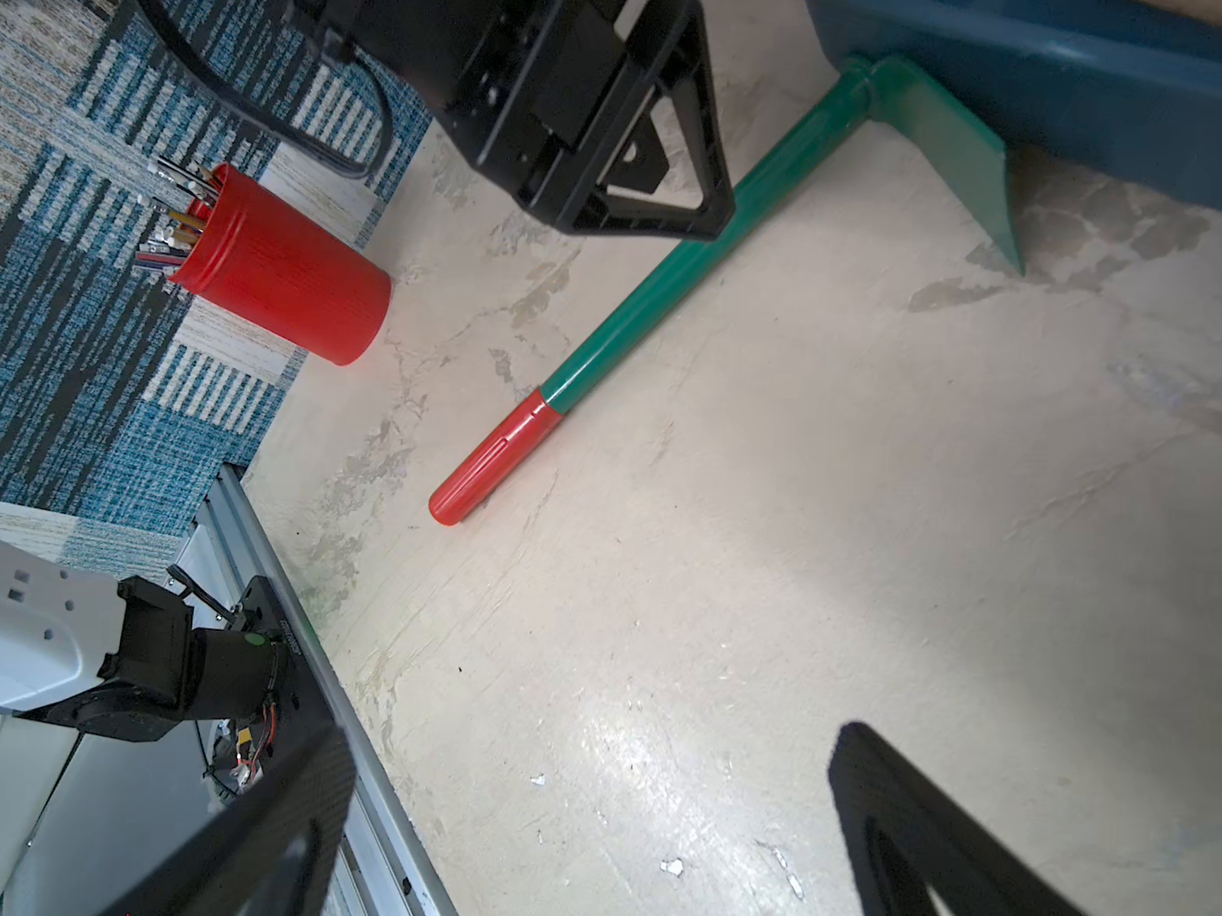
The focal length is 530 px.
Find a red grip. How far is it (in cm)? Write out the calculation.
Position in the image: (533, 420)
Opposite edges: (436, 519), (548, 405)
Size in the image = √((548 − 436)² + (519 − 405)²) = 160 px
Physical size ≈ 10.8 cm
Distance from the camera = focal length × physical size ÷ size in the image = 530 × 10.8 ÷ 160 = 35.8 cm
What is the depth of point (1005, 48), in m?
0.18
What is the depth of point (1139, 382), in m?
0.19
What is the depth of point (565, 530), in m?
0.32
